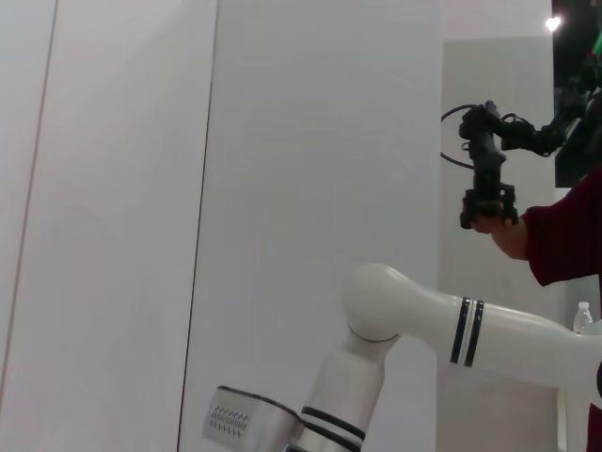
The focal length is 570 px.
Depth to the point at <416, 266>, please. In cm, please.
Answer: Approximately 88.8 cm.
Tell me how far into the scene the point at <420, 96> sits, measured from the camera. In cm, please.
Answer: I'd say 92.2 cm.
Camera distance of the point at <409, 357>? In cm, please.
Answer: That's 87.4 cm.
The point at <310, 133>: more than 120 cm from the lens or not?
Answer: No
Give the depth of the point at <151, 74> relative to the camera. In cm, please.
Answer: Close to 79.4 cm.
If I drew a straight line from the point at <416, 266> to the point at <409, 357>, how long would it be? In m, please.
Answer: Approximately 0.138 m.
